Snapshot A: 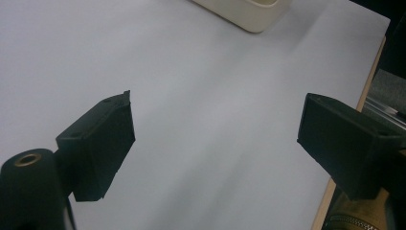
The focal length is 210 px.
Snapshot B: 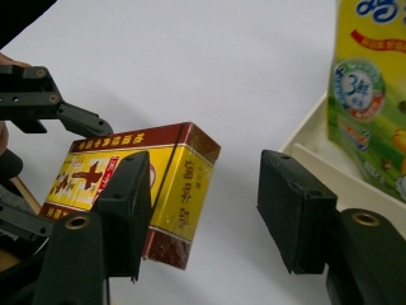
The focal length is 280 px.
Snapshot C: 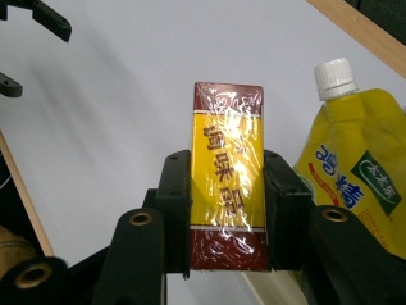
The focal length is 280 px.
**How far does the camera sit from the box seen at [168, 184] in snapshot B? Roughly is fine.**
113 mm

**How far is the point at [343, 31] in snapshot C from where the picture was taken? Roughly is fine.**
439 mm

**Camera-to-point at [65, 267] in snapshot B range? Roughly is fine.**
49 mm

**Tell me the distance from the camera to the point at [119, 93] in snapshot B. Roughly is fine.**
361 mm

